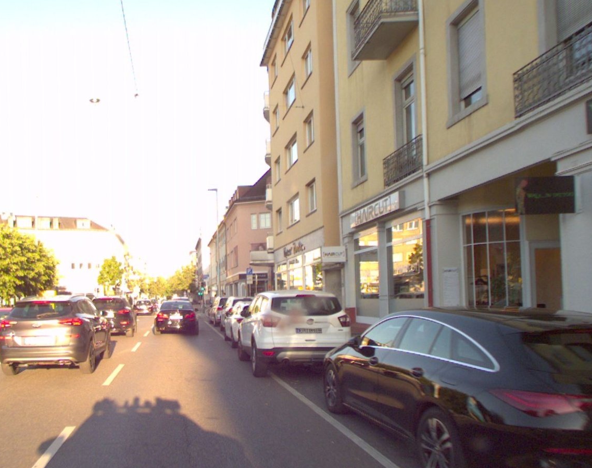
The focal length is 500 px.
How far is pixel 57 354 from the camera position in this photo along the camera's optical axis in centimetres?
871

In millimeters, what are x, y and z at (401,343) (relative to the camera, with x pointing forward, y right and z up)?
(5319, 975, -1080)

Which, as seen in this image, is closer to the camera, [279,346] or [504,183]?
[279,346]

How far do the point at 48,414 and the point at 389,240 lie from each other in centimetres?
1302

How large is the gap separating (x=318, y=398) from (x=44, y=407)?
4056 millimetres

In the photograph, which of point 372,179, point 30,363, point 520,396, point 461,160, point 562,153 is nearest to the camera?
point 520,396

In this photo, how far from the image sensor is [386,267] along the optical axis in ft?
56.8

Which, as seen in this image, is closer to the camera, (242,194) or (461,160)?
(461,160)

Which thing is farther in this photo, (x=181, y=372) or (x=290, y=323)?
(x=181, y=372)

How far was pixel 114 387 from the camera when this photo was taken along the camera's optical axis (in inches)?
315

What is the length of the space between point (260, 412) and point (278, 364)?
317 centimetres

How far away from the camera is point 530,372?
369 centimetres

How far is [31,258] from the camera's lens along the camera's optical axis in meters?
36.3

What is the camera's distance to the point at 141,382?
333 inches

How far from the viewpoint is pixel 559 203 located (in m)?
9.60

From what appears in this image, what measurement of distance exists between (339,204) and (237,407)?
587 inches

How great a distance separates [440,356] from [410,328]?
0.85m

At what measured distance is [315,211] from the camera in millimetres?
24513

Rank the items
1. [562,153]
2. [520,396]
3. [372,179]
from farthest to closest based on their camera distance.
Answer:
[372,179] → [562,153] → [520,396]

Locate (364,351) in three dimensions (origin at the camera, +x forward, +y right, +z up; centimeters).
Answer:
(581, 70, -129)

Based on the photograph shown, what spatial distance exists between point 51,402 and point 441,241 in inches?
406

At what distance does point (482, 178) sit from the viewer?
1213 cm

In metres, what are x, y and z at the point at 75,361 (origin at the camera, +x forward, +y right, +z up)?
(9.05, -4.30, -2.45)
